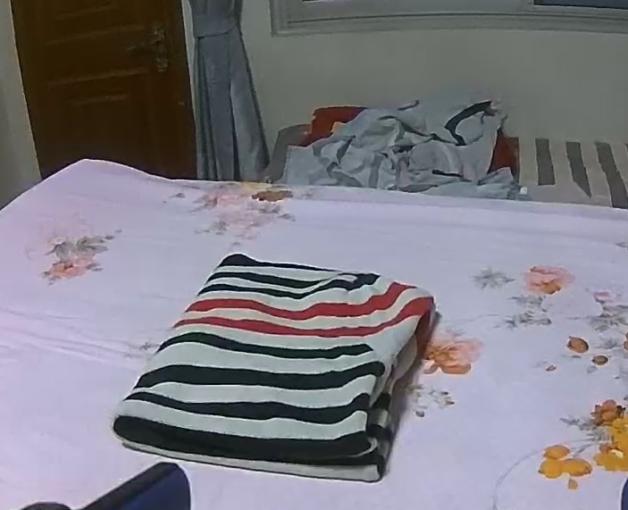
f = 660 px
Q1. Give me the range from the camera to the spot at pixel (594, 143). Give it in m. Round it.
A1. Estimated at 2.01 meters.

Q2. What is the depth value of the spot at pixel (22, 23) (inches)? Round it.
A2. 99 inches or so.

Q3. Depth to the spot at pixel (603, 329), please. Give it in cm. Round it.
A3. Somewhere near 60 centimeters.

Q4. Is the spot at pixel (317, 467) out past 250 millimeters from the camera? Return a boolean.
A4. true

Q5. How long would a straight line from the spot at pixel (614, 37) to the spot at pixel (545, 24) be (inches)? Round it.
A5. Close to 9 inches.

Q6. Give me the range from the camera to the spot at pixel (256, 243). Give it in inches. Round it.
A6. Around 33 inches.

